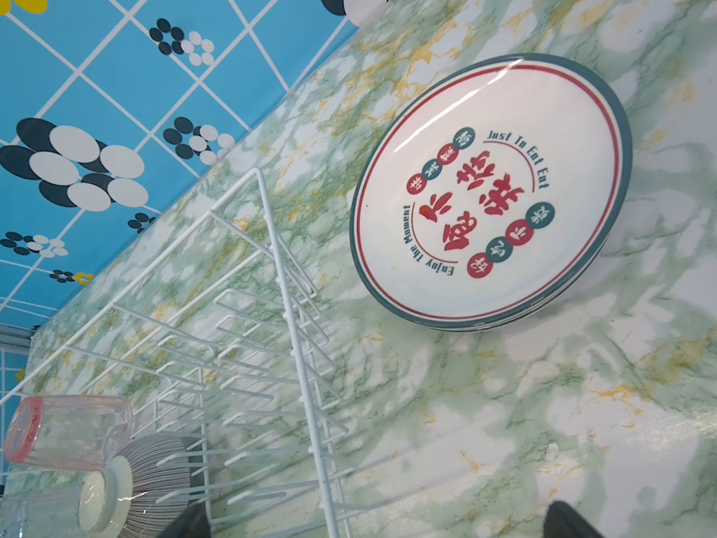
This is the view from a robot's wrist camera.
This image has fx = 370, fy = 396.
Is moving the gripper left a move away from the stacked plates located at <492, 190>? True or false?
True.

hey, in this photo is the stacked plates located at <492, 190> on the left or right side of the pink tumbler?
Right.

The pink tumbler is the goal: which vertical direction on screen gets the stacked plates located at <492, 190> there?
Down.

